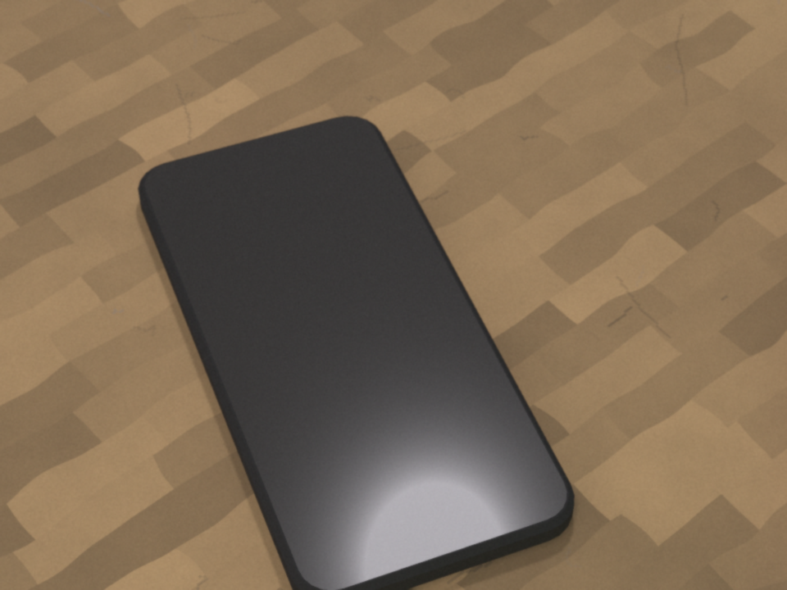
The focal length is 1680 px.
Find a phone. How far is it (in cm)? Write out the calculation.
Pixel: (351, 361)
Opposite edges: (220, 406), (473, 305)
Size in pixels = √((473 − 220)² + (406 − 305)²) = 272 px
Physical size ≈ 7.1 cm
Depth = focal length × physical size ÷ size in pixels = 1680 × 7.1 ÷ 272 = 43.9 cm
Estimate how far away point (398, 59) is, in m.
0.506
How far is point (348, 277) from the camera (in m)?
0.440
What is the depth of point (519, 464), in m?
0.404
